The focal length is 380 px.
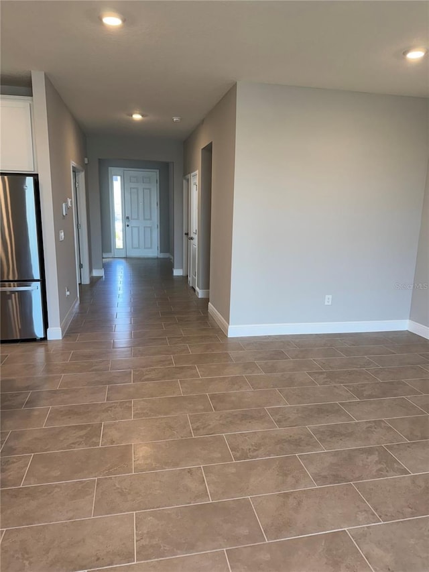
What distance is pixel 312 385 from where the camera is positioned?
10.2ft

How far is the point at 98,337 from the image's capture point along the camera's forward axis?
13.4 feet

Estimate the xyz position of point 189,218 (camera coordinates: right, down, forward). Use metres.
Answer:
(-0.46, -1.25, 6.98)

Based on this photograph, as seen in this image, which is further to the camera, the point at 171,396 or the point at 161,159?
the point at 161,159

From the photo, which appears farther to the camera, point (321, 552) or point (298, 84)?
point (298, 84)

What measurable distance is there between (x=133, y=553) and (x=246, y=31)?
308cm

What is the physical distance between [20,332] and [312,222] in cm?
329

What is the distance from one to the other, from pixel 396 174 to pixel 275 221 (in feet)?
4.96

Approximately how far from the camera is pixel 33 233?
3.71 m

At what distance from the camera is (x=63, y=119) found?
450 centimetres

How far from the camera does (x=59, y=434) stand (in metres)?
2.38

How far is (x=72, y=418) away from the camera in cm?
256

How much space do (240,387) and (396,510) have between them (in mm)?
1411

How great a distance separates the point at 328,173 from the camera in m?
4.09

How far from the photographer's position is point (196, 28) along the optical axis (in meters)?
2.56

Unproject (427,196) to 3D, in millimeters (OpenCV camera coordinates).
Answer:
(2429, -1025, 4324)

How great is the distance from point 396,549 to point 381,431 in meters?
0.95

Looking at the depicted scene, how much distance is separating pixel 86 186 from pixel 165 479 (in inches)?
240

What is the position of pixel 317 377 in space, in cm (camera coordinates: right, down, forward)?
(89, 79, 328)

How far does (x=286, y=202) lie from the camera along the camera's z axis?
13.3 feet

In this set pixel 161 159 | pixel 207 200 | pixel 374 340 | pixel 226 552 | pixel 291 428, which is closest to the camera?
pixel 226 552

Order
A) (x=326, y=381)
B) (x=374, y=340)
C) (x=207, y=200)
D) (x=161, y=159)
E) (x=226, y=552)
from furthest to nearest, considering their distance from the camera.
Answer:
(x=161, y=159) → (x=207, y=200) → (x=374, y=340) → (x=326, y=381) → (x=226, y=552)

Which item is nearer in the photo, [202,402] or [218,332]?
[202,402]
